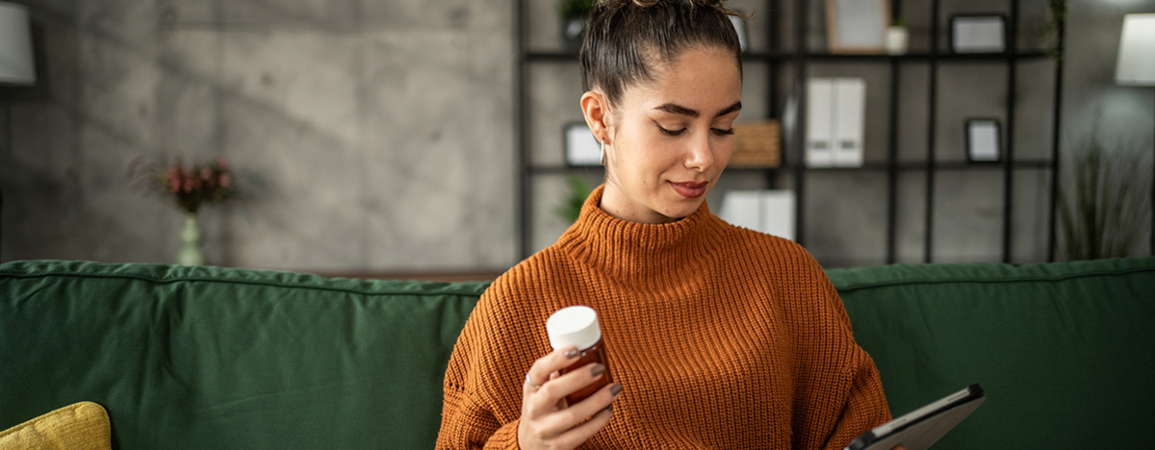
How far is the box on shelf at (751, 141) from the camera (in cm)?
293.2
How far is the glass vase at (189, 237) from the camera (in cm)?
281.1
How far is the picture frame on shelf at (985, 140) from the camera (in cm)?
316.4
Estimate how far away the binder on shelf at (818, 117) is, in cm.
288.7
